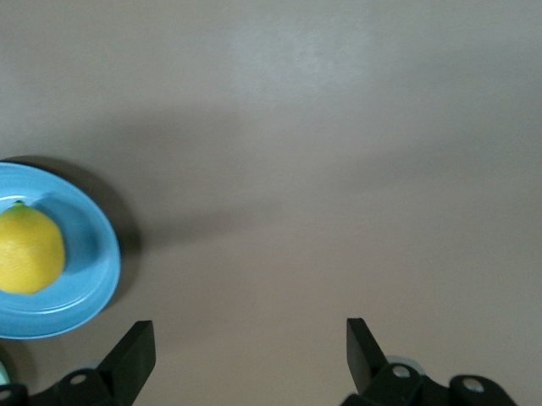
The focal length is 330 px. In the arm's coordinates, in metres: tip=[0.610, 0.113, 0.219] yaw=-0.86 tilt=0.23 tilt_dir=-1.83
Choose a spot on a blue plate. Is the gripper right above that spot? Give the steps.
Blue plate: at (47, 313)
Going straight down, the gripper lands at: (235, 199)
Error right in the picture: about -0.218 m
Error up in the picture: about -0.120 m
Picture right, in the arm's axes = (cos(yaw), sin(yaw)) = (cos(-0.86), sin(-0.86)) = (0.652, -0.758)
Picture up, in the arm's axes = (-sin(yaw), cos(yaw)) = (0.758, 0.652)
Move = error right * picture right + error up * picture up = -0.218 * (0.652, -0.758) + (-0.120) * (0.758, 0.652) = (-0.233, 0.087) m
New position = tip + move = (0.610, 0.113) + (-0.233, 0.087) = (0.377, 0.200) m
Distance to move = sqrt((-0.233)^2 + 0.087^2) = 0.249 m
Lined up (within 0.02 m)? 0.249 >= 0.02, so no
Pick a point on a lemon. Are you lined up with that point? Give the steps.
Lemon: at (32, 253)
Going straight down, the gripper lands at: (235, 199)
Error right in the picture: about -0.190 m
Error up in the picture: about -0.025 m
Picture right, in the arm's axes = (cos(yaw), sin(yaw)) = (cos(-0.86), sin(-0.86)) = (0.652, -0.758)
Picture up, in the arm's axes = (-sin(yaw), cos(yaw)) = (0.758, 0.652)
Move = error right * picture right + error up * picture up = -0.190 * (0.652, -0.758) + (-0.025) * (0.758, 0.652) = (-0.143, 0.128) m
New position = tip + move = (0.610, 0.113) + (-0.143, 0.128) = (0.467, 0.241) m
Distance to move = sqrt((-0.143)^2 + 0.128^2) = 0.192 m
Lined up (within 0.02 m)? 0.192 >= 0.02, so no
